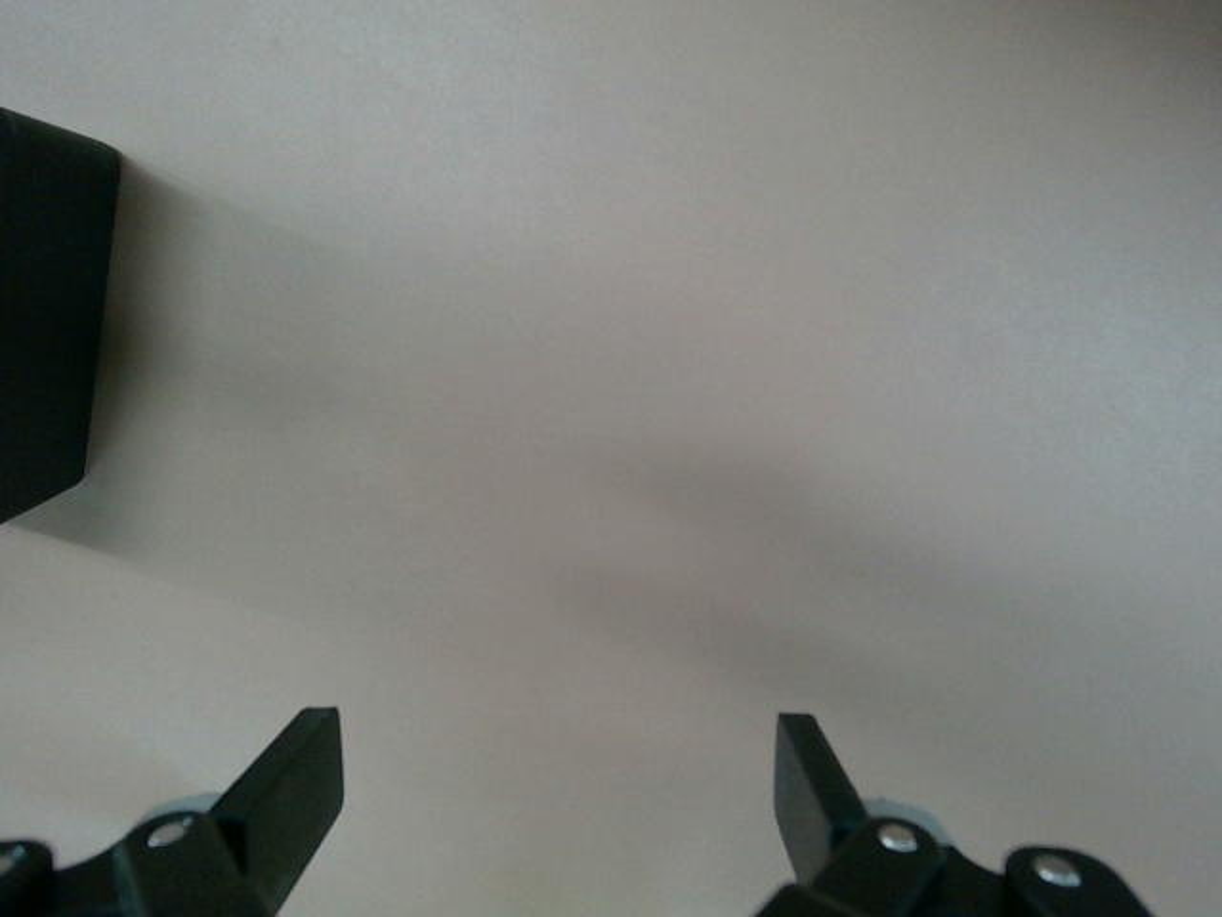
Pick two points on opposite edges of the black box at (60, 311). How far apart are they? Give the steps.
Real size ≈ 21.6 cm
Endpoints: (60, 128), (60, 491)
Size in pixels = 491 - 128 = 363 px
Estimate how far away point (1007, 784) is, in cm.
53.1
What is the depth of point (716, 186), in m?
0.44
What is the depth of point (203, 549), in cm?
50.2
